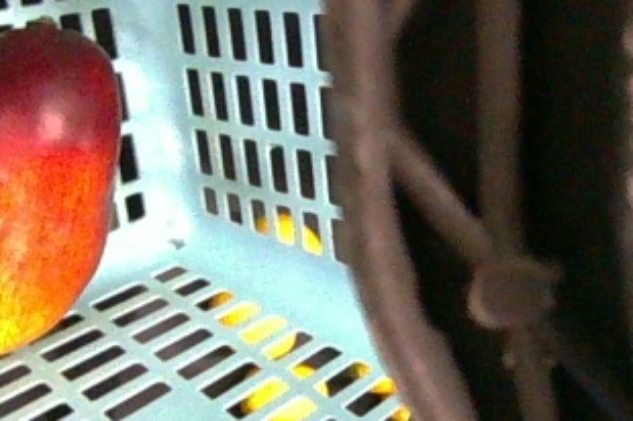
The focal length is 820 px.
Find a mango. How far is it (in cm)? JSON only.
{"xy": [19, 189], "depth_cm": 25.1}
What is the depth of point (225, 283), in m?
0.343
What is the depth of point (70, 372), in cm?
29.2
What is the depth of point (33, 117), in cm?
24.9
